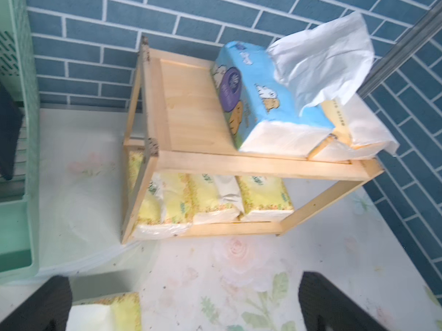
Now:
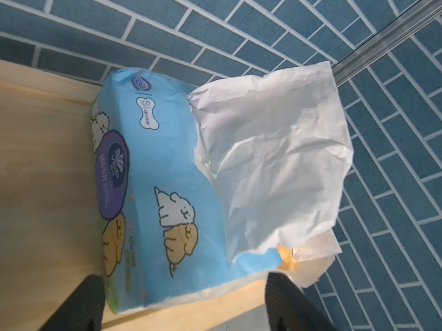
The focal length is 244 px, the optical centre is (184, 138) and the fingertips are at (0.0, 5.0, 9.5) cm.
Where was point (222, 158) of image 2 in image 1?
[290, 73]
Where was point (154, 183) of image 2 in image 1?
[254, 82]
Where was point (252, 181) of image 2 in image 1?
[308, 78]
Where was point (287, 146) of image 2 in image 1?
[327, 56]
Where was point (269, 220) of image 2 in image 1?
[318, 90]
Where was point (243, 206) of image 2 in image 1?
[303, 91]
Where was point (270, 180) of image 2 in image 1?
[318, 75]
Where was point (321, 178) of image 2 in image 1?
[346, 63]
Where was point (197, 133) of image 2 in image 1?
[274, 66]
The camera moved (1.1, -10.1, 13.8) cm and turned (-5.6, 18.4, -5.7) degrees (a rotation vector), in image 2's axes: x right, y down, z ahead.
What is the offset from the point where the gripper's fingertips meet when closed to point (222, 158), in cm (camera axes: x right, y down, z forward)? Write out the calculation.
In image 1: (290, 73)
Lens distortion: small, but non-square pixels can throw off triangulation
Depth ≈ 16.1 cm
Right of the camera = (x - centre x) × depth / focal length = (222 - 184) × 16.1 / 244 = 2.5 cm
Down from the camera = (y - centre y) × depth / focal length = (158 - 138) × 16.1 / 244 = 1.3 cm
From the fingertips = (right, down, depth) - fingertips = (2.5, 1.3, 16.1) - (0.0, 5.0, 9.5) = (2.5, -3.7, 6.6) cm
Between the fingers? no
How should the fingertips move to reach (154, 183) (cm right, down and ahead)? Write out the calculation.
In image 1: (254, 82)
Lens distortion: small, but non-square pixels can throw off triangulation
Depth ≈ 13.3 cm
Right of the camera ≈ -1.6 cm
Down from the camera ≈ 2.3 cm
From the fingertips = (right, down, depth) - fingertips = (-1.6, 2.3, 13.3) - (0.0, 5.0, 9.5) = (-1.6, -2.7, 3.8) cm
Between the fingers? no
